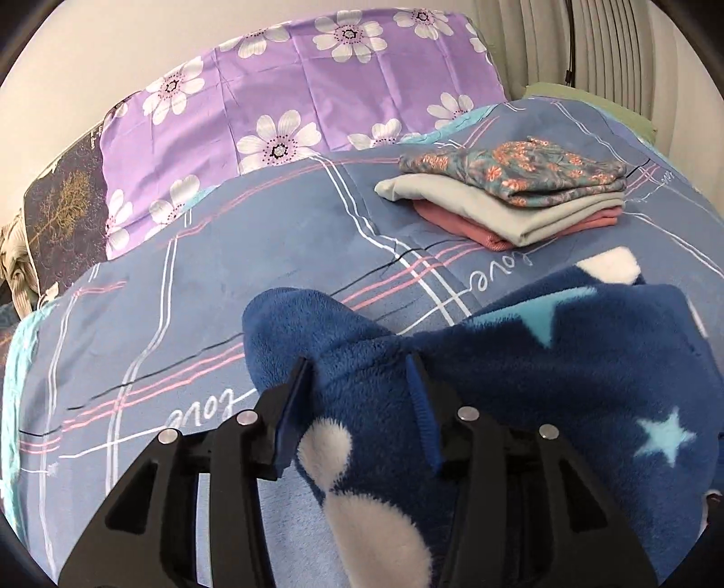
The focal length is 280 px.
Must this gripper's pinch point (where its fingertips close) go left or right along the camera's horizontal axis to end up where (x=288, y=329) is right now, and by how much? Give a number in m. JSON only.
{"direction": "left", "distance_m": 0.034}

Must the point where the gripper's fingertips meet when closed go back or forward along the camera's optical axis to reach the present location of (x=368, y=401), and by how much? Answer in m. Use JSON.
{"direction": "back", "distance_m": 0.032}

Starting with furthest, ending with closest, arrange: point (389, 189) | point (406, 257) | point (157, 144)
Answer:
point (157, 144) > point (389, 189) > point (406, 257)

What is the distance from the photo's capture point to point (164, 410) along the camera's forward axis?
16.8 centimetres

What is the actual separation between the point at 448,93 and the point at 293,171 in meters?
0.677

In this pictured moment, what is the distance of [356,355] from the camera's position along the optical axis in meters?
0.112

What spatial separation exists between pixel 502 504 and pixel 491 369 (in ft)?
0.228

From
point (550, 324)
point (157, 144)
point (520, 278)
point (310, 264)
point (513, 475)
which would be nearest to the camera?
point (513, 475)

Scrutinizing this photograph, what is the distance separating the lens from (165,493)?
0.042 m

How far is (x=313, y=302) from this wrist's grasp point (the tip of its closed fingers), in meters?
0.040

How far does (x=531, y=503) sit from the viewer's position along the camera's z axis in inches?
1.89

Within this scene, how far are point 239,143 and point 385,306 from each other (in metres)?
0.708

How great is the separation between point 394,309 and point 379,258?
7.2 cm

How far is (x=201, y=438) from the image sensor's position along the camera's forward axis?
7.0 centimetres

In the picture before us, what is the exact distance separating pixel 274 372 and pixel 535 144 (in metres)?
0.426

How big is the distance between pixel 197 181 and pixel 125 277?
35.6 centimetres

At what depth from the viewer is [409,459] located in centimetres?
8.3

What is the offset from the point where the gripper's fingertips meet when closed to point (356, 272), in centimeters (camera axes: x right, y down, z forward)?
(-0.2, -5.5, 11.8)

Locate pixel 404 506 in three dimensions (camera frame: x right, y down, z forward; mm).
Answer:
(15, 71, 74)

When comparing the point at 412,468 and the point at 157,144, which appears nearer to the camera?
the point at 412,468

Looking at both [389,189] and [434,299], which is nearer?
[434,299]

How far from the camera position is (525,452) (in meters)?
0.061

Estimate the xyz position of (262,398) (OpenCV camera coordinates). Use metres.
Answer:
(-0.034, 0.036, 0.088)

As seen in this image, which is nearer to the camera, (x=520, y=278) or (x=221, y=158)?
(x=520, y=278)

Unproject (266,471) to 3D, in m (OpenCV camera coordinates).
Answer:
(-0.026, 0.049, 0.064)

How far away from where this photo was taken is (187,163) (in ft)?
2.017

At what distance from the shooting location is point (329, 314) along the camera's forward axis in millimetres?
134
